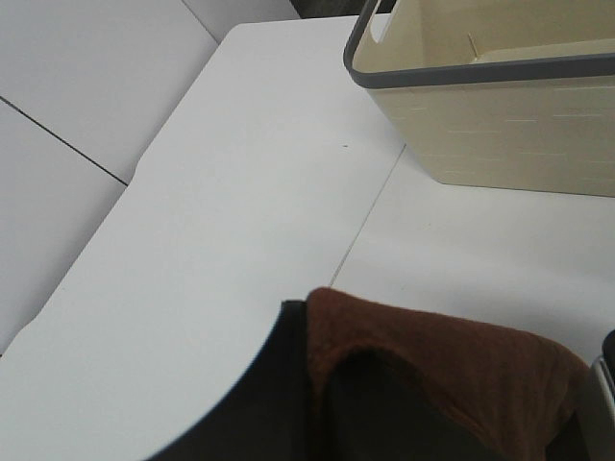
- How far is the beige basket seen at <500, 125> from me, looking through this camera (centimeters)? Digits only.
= 42.1
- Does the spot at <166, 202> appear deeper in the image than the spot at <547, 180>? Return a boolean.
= True
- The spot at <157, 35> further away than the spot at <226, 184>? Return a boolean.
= True
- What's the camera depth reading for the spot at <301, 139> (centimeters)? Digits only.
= 77.2
